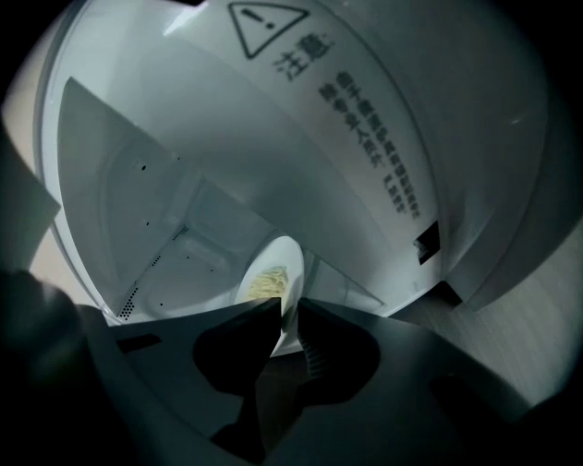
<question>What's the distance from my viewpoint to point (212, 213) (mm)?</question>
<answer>311</answer>
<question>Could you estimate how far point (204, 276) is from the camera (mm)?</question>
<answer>304</answer>
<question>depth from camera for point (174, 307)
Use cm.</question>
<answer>20.2</answer>
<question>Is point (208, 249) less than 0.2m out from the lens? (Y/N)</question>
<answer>N</answer>
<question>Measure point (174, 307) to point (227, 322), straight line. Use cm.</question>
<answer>25.5</answer>
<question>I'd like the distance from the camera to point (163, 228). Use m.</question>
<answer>0.227</answer>
